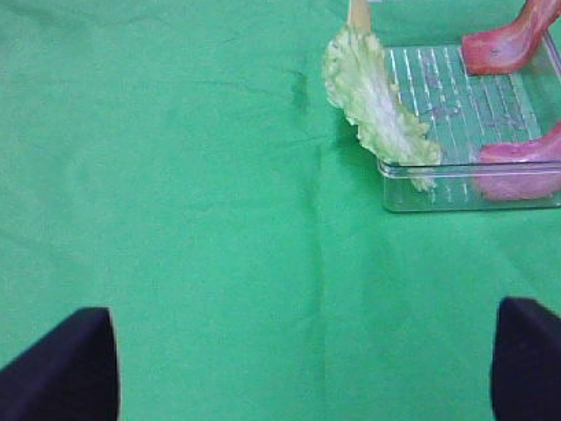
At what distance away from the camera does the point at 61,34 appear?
1.916 feet

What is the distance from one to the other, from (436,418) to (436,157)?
0.591 feet

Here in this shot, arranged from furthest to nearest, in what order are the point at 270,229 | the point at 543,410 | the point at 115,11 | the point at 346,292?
the point at 115,11 → the point at 270,229 → the point at 346,292 → the point at 543,410

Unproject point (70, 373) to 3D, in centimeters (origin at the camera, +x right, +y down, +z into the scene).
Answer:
(-3.0, 2.3, 10.0)

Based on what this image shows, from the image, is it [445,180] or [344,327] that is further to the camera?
[445,180]

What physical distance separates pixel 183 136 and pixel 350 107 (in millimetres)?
148

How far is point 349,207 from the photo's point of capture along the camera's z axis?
451 millimetres

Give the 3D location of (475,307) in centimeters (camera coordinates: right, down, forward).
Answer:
(11.5, 5.7, 40.0)

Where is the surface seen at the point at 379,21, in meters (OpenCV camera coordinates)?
(0.080, -0.154, 0.541)

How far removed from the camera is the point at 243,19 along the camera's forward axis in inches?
23.03

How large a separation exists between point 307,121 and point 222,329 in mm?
179

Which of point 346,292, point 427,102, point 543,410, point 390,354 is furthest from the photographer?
point 427,102

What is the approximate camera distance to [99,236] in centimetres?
44.8

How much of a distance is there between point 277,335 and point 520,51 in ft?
0.96

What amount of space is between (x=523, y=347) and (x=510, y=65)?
0.46 metres

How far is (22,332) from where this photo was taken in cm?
40.8

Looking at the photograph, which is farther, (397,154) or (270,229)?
(270,229)

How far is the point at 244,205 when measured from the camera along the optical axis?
0.46m

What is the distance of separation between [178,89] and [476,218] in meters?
0.25

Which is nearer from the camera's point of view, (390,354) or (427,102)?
(390,354)

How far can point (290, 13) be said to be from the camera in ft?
1.93

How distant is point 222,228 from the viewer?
17.58 inches

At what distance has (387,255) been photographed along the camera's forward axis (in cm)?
42.6
